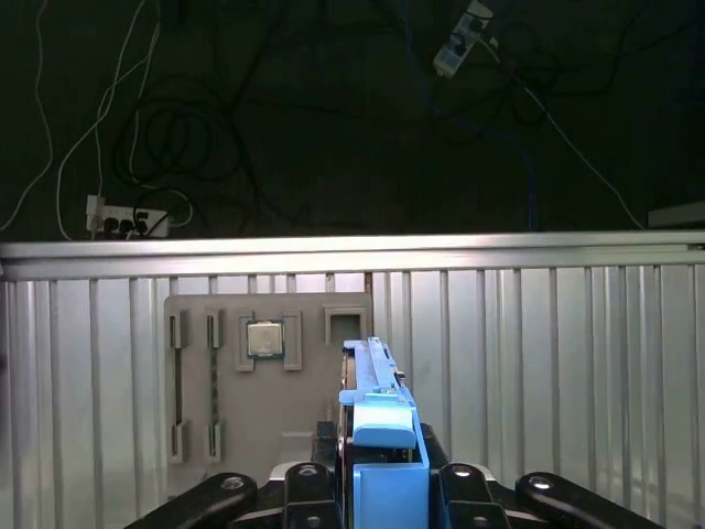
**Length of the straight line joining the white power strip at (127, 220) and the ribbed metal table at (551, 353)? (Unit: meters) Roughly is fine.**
1.17 meters

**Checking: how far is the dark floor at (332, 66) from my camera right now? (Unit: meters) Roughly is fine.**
1.28 meters

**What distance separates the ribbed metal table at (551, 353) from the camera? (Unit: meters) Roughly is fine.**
0.47 meters

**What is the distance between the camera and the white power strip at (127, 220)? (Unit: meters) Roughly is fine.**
1.24 meters

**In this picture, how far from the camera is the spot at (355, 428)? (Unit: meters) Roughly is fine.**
0.12 meters

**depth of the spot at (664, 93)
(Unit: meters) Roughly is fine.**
1.33 meters

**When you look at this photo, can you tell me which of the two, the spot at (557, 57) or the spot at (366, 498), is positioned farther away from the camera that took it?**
the spot at (557, 57)

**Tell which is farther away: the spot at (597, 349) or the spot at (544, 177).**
the spot at (544, 177)

